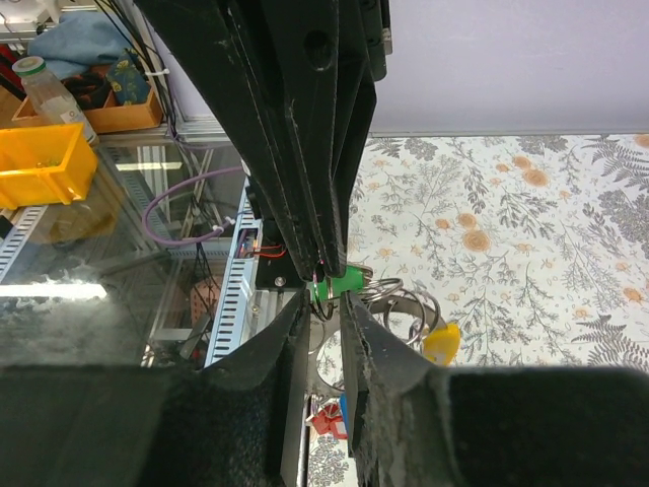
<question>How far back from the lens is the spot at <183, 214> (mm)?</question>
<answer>651 mm</answer>
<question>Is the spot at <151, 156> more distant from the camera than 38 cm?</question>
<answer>yes</answer>
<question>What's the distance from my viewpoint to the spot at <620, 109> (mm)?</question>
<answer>752 mm</answer>
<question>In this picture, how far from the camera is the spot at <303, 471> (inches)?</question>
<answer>16.3 in</answer>
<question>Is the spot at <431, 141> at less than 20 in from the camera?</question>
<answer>no</answer>
